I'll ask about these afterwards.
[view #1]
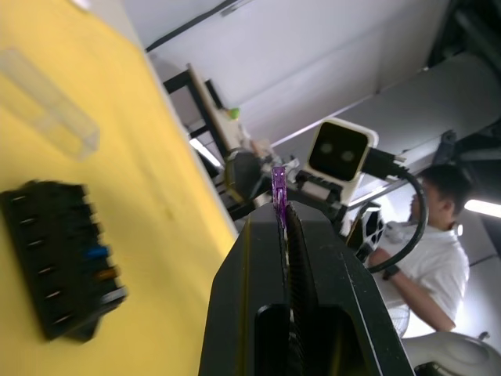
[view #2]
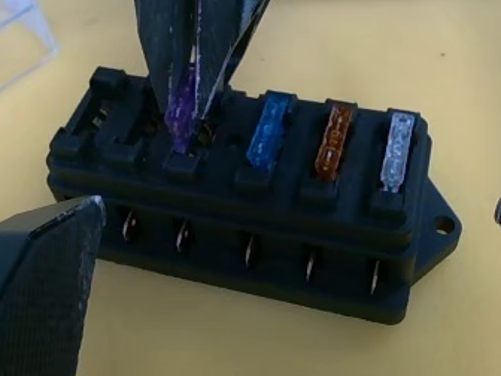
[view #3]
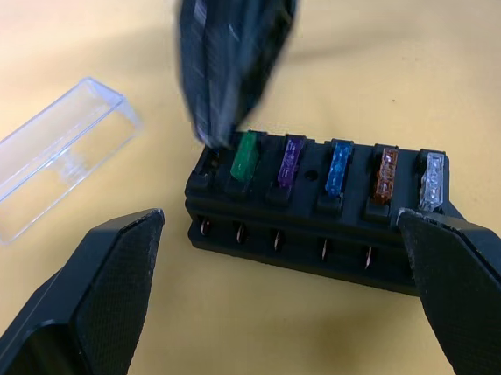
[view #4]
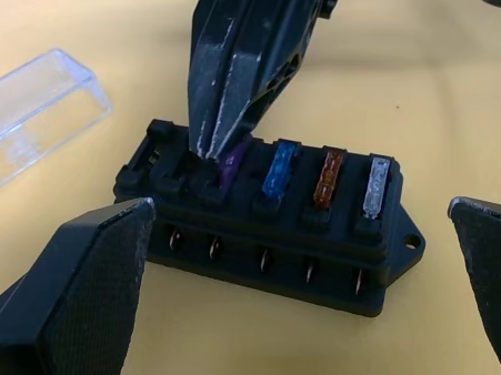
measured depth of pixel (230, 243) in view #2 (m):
0.153
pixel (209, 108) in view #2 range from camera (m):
0.142
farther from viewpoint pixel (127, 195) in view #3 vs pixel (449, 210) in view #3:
pixel (127, 195) in view #3
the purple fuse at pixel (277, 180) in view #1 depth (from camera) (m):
0.102
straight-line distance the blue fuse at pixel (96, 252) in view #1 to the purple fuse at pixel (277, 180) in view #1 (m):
0.143
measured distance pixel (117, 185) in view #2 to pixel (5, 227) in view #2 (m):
0.070
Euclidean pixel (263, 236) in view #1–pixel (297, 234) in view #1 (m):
0.010
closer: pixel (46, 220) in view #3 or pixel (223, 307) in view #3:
pixel (223, 307) in view #3
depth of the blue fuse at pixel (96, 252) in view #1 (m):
0.190
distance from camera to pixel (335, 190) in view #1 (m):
0.235
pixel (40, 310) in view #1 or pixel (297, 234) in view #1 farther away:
pixel (40, 310) in view #1
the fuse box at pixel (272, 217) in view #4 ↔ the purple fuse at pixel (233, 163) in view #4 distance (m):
0.023
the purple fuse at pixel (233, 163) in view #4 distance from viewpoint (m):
0.146
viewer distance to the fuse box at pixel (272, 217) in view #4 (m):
0.137
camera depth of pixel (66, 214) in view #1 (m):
0.185
